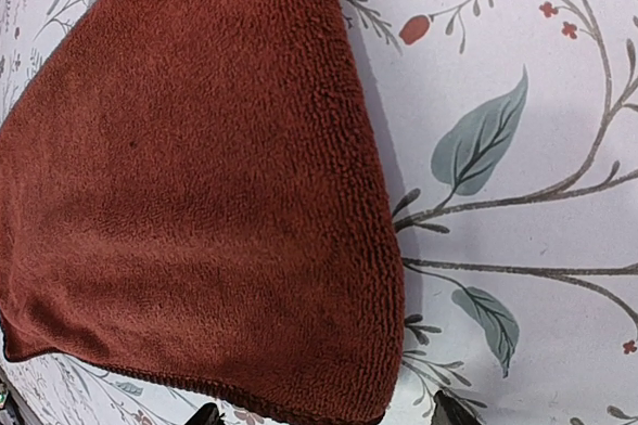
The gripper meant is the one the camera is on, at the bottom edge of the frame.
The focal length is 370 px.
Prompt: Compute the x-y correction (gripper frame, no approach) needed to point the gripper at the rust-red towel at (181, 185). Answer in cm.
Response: left: 4.3 cm, then up: 5.6 cm

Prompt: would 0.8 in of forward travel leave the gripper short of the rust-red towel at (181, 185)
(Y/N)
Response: Y

